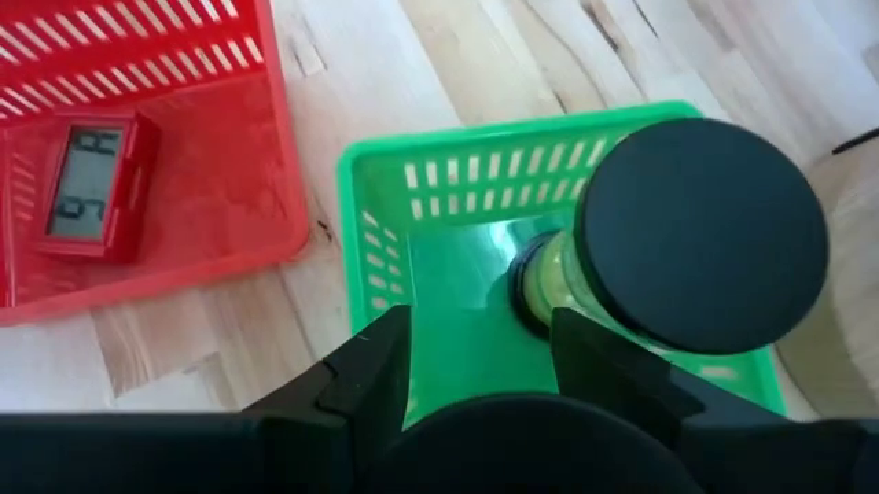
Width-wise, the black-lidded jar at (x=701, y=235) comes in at 1.7 inches.
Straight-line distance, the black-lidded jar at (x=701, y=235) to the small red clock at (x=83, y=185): 8.5 inches.
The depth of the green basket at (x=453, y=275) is 7.2 inches.
